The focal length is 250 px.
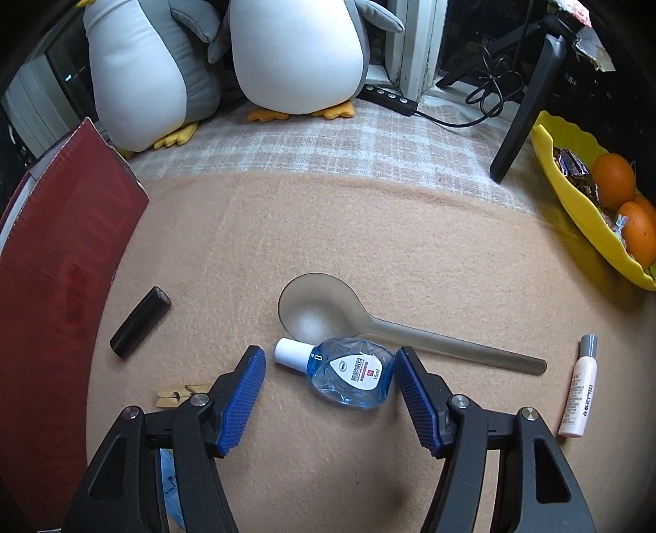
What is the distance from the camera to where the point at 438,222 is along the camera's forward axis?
6.06 inches

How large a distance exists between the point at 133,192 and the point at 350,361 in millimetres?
210

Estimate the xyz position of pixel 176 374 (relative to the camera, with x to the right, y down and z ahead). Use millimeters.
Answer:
(-90, 53, 123)

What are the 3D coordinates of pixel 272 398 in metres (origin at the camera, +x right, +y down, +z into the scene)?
(-0.029, 0.058, 0.118)

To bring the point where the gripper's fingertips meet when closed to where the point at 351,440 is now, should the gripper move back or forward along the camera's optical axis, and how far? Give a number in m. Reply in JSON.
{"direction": "back", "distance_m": 0.020}

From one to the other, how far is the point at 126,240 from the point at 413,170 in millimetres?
239

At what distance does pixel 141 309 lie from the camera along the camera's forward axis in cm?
12.3

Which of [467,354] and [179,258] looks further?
[179,258]

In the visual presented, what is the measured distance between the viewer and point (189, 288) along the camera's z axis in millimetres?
143

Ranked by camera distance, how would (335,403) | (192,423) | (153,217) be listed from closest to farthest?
(192,423) → (335,403) → (153,217)

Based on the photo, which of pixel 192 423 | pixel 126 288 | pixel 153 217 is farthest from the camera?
pixel 153 217

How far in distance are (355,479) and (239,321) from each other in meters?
0.11

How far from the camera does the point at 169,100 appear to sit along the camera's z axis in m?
0.16

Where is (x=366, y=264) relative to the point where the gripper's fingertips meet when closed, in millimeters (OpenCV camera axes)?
(20, -48, 15)

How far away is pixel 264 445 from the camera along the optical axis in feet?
0.36

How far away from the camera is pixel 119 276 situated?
150mm

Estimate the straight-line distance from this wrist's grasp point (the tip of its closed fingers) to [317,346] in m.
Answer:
0.02

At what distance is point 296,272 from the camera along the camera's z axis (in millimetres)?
144

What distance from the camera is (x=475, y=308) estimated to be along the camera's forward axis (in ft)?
0.43

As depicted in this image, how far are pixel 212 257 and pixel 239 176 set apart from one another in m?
0.07

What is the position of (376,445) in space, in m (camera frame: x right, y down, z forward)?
(0.024, 0.081, 0.107)

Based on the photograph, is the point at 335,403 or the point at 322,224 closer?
the point at 335,403

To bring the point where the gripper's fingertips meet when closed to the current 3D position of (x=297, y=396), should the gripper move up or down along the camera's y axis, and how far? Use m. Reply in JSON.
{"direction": "down", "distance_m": 0.020}

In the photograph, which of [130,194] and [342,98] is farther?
[342,98]

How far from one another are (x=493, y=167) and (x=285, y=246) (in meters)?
0.18

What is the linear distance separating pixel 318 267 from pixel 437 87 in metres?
0.27

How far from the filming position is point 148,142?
200 mm
